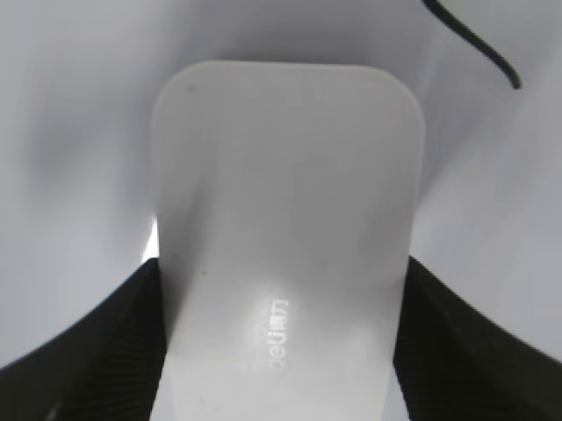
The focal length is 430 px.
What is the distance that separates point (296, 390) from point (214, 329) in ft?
0.089

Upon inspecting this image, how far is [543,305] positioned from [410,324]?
0.116 metres

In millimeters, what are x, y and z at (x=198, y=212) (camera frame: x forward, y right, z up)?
(98, -19, -4)

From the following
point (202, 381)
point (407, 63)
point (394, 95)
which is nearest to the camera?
point (394, 95)

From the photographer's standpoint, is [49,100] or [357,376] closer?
[357,376]

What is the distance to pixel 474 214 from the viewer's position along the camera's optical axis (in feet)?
0.530

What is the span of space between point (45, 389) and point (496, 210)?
0.152 meters

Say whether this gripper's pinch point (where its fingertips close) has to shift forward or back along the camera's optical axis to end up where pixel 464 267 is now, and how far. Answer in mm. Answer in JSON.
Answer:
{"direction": "forward", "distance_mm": 50}

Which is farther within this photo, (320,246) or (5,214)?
(5,214)

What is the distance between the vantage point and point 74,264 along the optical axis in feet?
0.506

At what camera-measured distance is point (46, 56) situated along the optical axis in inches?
4.98

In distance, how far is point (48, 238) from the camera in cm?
15.0

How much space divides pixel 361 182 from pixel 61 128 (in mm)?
97

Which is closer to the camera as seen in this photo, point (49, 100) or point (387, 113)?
point (387, 113)

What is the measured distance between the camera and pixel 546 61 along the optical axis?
5.50 inches

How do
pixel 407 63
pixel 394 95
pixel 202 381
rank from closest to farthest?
1. pixel 394 95
2. pixel 202 381
3. pixel 407 63

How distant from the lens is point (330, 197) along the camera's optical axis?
0.316ft

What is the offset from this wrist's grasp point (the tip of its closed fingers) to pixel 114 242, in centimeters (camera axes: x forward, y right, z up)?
(3.1, -5.8, 0.9)

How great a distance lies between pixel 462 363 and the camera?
76 millimetres

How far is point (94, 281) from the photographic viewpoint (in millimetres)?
158

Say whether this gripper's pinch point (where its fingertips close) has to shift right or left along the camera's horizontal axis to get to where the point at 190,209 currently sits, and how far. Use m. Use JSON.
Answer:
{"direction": "left", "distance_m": 0.020}

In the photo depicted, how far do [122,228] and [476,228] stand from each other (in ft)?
0.425

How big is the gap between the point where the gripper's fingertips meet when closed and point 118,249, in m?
0.066

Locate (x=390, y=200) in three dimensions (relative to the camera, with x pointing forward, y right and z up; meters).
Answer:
(0.097, 0.024, -0.001)

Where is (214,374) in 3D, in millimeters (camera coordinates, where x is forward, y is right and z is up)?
(111, -18, -46)

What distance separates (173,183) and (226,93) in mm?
23

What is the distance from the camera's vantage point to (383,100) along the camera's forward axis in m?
0.092
